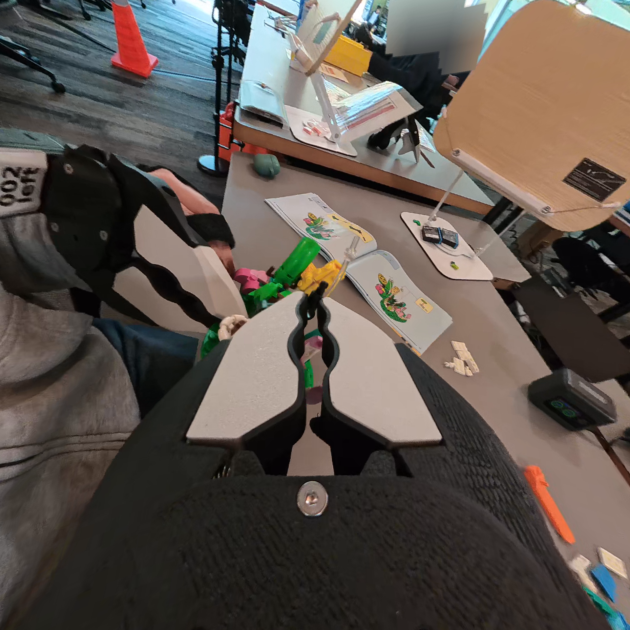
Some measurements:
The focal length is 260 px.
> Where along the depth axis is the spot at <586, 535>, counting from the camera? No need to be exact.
From the viewpoint of this photo, the spot at <586, 535> is 30cm away.
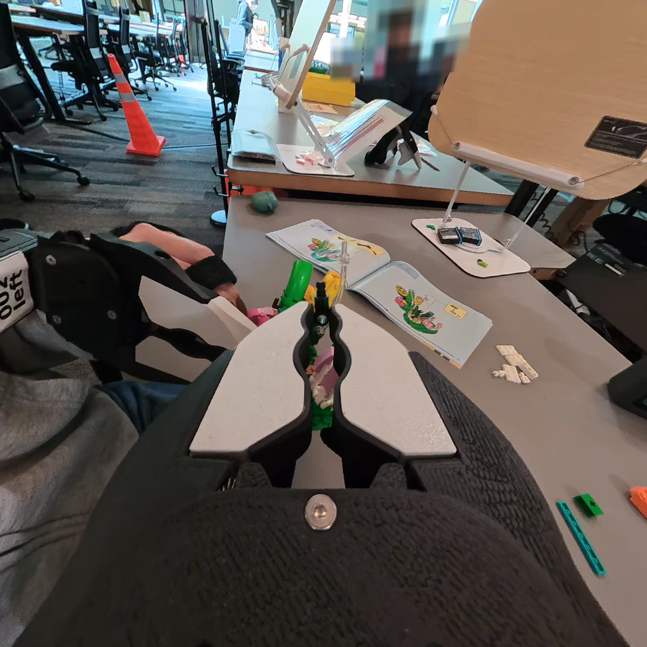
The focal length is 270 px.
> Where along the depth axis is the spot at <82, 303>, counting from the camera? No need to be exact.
From the viewpoint of this photo, the spot at <82, 303> is 17cm away.
